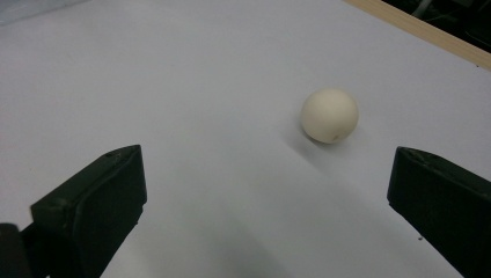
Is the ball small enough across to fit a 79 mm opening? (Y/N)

Y

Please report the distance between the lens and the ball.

Somewhere near 168 mm.

